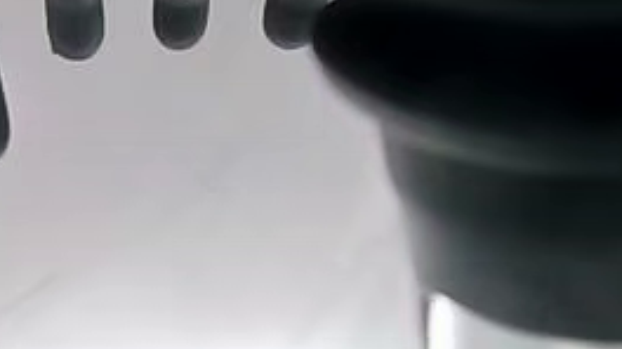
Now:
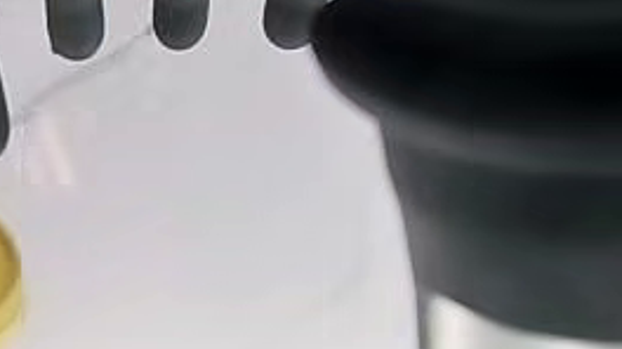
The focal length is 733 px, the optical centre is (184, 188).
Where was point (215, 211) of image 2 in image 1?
[86, 95]
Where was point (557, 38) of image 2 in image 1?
on the gripper
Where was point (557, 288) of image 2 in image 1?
on the gripper
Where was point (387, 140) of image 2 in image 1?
on the gripper
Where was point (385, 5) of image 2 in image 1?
on the gripper
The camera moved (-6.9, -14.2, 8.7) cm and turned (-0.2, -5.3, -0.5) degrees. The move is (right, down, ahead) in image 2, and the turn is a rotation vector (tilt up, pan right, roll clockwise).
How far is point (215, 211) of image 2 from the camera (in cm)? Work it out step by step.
In image 1: (86, 95)
Lens distortion: small
Corrected for the turn = (86, 95) rotated by (0.2, 5.3, 0.5) degrees = (155, 93)
Parallax in y = 93 − 211 = -118 px
Pixels from centre = 93 − 188 = -95 px
Depth = (focal length × move down − pixels from centre × move ahead) / parallax = (733 × (-14.2) − (-95) × 8.7) / (-118) = (-10408.6 − (-826.5)) / (-118) = -9582.1 / (-118) = 81.2 cm
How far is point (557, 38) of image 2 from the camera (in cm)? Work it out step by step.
In image 1: it moves with the camera, so can't triangulate
Estimated depth ≈ 5.4 cm
